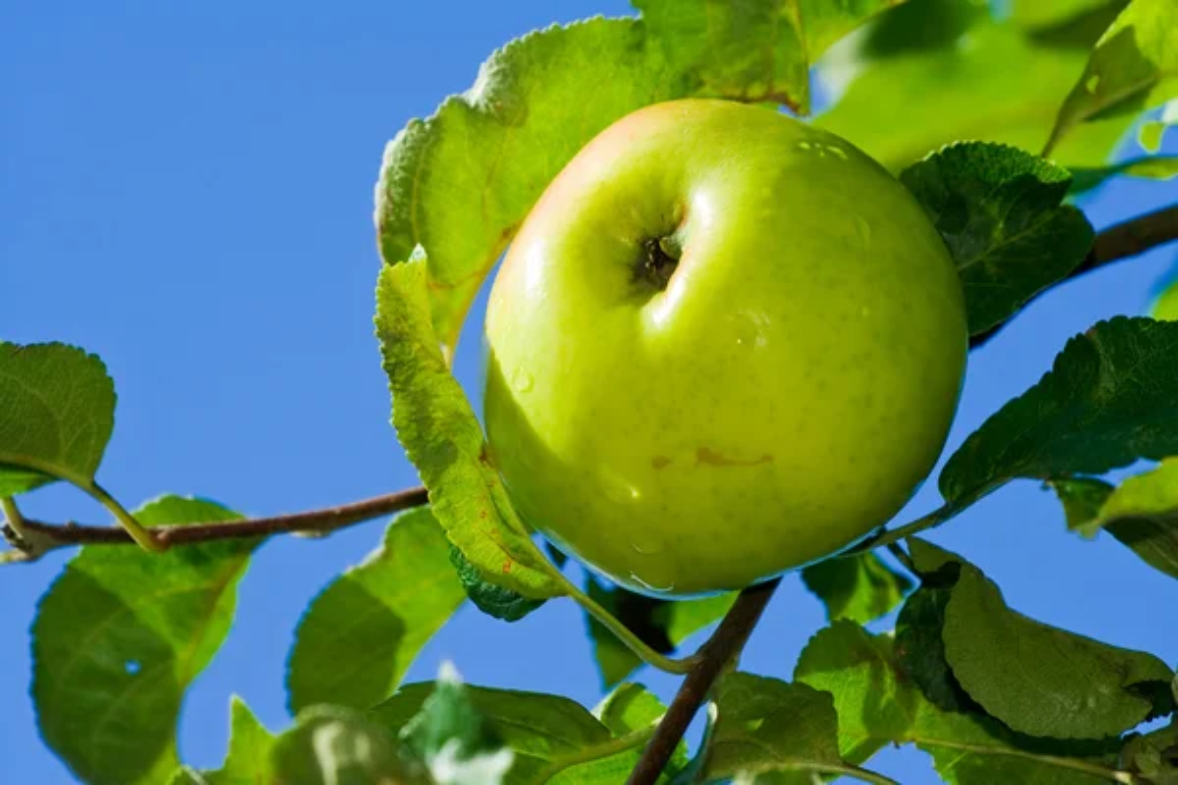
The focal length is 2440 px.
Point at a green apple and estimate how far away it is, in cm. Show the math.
Pixel: (719, 348)
Opposite edges: (570, 552), (864, 156)
Apparent span = √((864 - 570)² + (552 - 156)²) = 493 px
Actual span ≈ 7.3 cm
Depth = focal length · actual span / apparent span = 2440 · 7.3 / 493 = 36.1 cm
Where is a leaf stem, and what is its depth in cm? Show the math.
Pixel: (124, 519)
Opposite edges: (87, 483), (161, 552)
Apparent span = √((161 - 87)² + (552 - 483)²) = 101 px
Actual span ≈ 1.9 cm
Depth = focal length · actual span / apparent span = 2440 · 1.9 / 101 = 45.9 cm
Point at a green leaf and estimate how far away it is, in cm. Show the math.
Pixel: (452, 442)
Opposite edges: (381, 273), (527, 595)
Apparent span = √((527 - 381)² + (595 - 273)²) = 354 px
Actual span ≈ 5.3 cm
Depth = focal length · actual span / apparent span = 2440 · 5.3 / 354 = 36.5 cm
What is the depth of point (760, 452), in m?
0.35
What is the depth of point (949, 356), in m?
0.37
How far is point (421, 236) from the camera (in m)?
0.43
